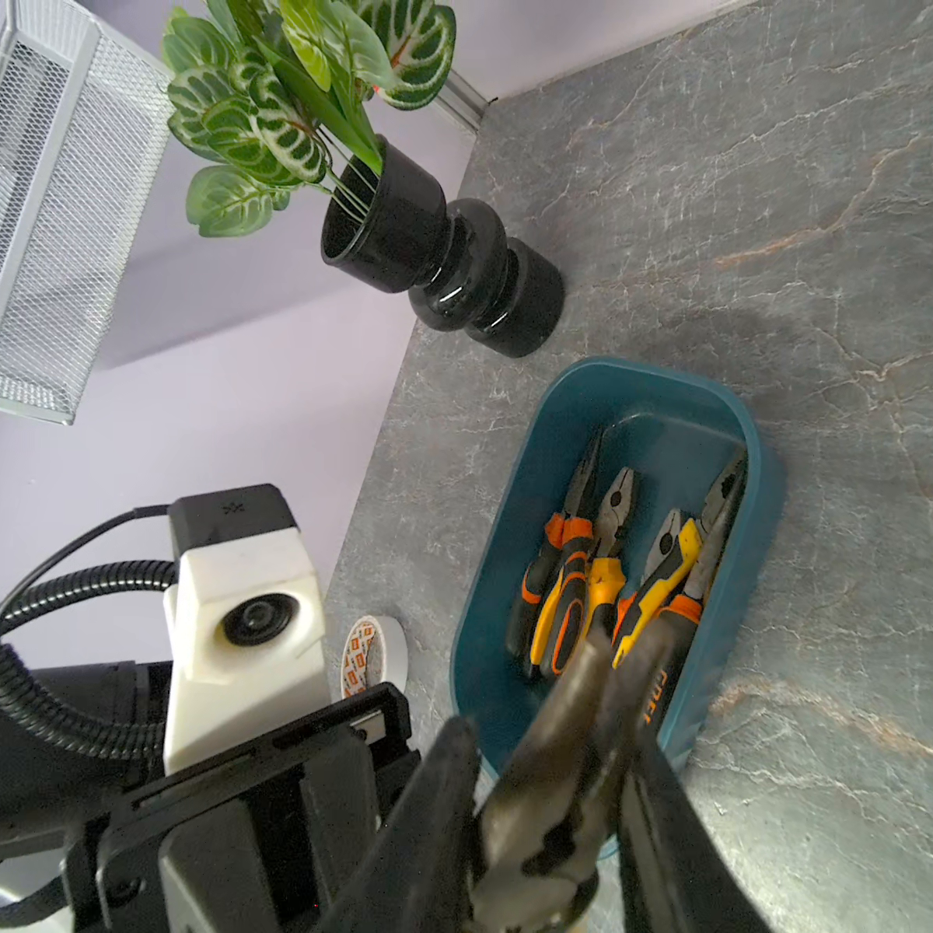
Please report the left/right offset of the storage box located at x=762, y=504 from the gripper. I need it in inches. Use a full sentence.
The off-center distance of the storage box located at x=762, y=504 from the gripper centerline is 4.2 inches to the right.

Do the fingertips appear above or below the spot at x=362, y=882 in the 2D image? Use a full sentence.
In the 2D image, the fingertips are above the spot at x=362, y=882.

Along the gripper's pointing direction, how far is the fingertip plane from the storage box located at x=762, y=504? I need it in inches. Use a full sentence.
Ignoring sideways offset, the storage box located at x=762, y=504 is ahead of the fingertips along the tool axis by 6.1 inches.

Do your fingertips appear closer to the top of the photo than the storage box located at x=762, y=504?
No.

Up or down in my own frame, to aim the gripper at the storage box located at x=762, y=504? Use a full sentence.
In the gripper frame, pointing straight at the storage box located at x=762, y=504 requires the gripper to move down.

